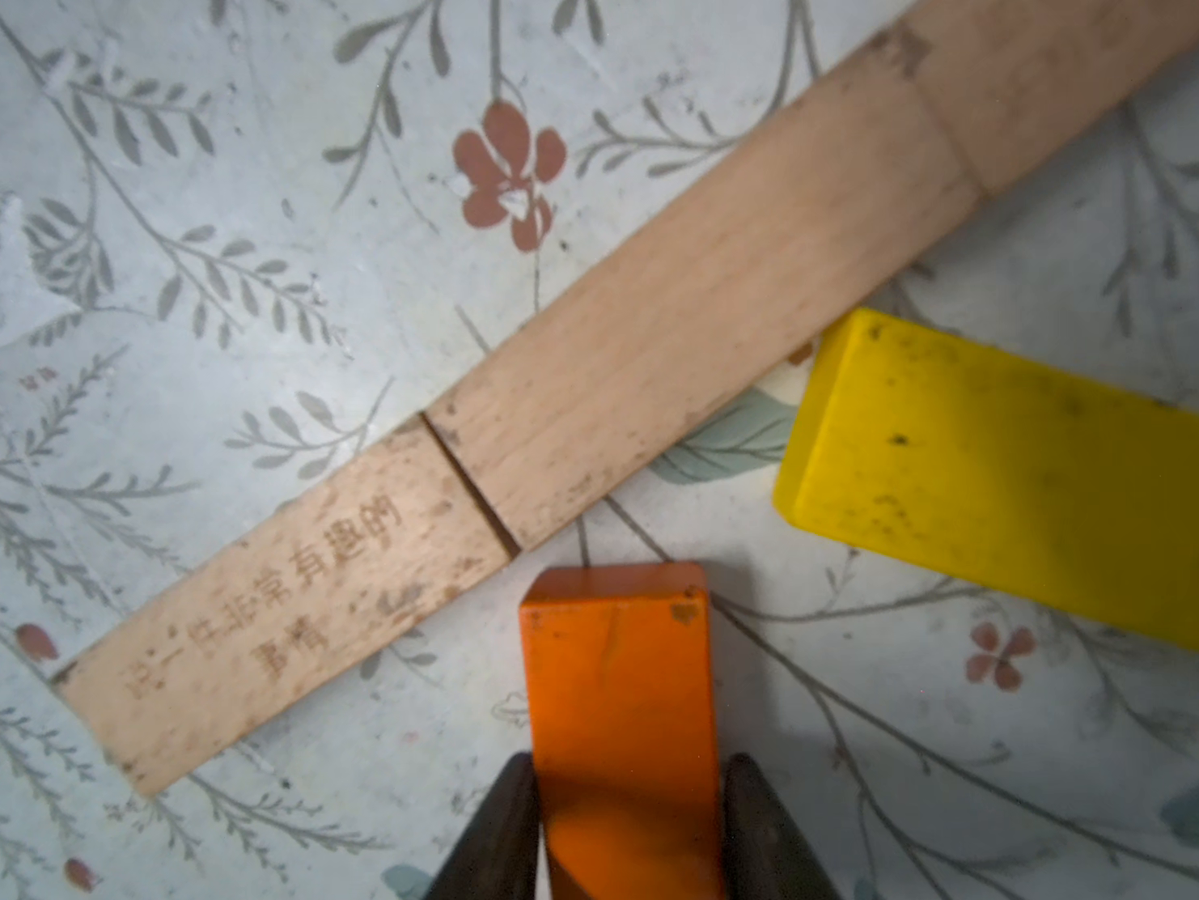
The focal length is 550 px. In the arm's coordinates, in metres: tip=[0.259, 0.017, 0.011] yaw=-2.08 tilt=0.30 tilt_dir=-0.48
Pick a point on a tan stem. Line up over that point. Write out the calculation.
Tan stem: pixel (640, 337)
Going straight down, the gripper lands at: (638, 787)
Gap right in the image ≈ -0.001 m
Gap up in the image ≈ 0.071 m
Image right, in the arm's axes = (cos(yaw), sin(yaw)) = (cos(-2.08), sin(-2.08)) = (-0.487, -0.873)
Image up, in the arm's axes = (-sin(yaw), cos(yaw)) = (0.873, -0.487)
Move = gap right × image right + gap up × image up = -0.001 × (-0.487, -0.873) + 0.071 × (0.873, -0.487) = (0.062, -0.034) m
New position = tip + move = (0.259, 0.017) + (0.062, -0.034) = (0.321, -0.017) m
Length of the move = √(0.062² + (-0.034)²) = 0.071 m
Lined up before the move (within 0.02 m)? 0.071 ≥ 0.02, so no
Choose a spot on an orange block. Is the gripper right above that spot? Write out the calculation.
Orange block: pixel (613, 664)
Going straight down, the gripper lands at: (638, 787)
Gap right in the image ≈ -0.004 m
Gap up in the image ≈ 0.026 m
Image right, in the arm's axes = (cos(yaw), sin(yaw)) = (cos(-2.08), sin(-2.08)) = (-0.487, -0.873)
Image up, in the arm's axes = (-sin(yaw), cos(yaw)) = (0.873, -0.487)
Move = gap right × image right + gap up × image up = -0.004 × (-0.487, -0.873) + 0.026 × (0.873, -0.487) = (0.025, -0.009) m
New position = tip + move = (0.259, 0.017) + (0.025, -0.009) = (0.284, 0.008) m
Length of the move = √(0.025² + (-0.009)²) = 0.027 m
Lined up (within 0.02 m)? 0.027 ≥ 0.02, so no
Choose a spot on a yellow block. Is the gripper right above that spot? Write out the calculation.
Yellow block: pixel (1101, 504)
Going straight down, the gripper lands at: (638, 787)
Gap right in the image ≈ 0.064 m
Gap up in the image ≈ 0.050 m
Image right, in the arm's axes = (cos(yaw), sin(yaw)) = (cos(-2.08), sin(-2.08)) = (-0.487, -0.873)
Image up, in the arm's axes = (-sin(yaw), cos(yaw)) = (0.873, -0.487)
Move = gap right × image right + gap up × image up = 0.064 × (-0.487, -0.873) + 0.050 × (0.873, -0.487) = (0.012, -0.080) m
New position = tip + move = (0.259, 0.017) + (0.012, -0.080) = (0.271, -0.063) m
Length of the move = √(0.012² + (-0.080)²) = 0.081 m
Lined up (within 0.02 m)? 0.081 ≥ 0.02, so no
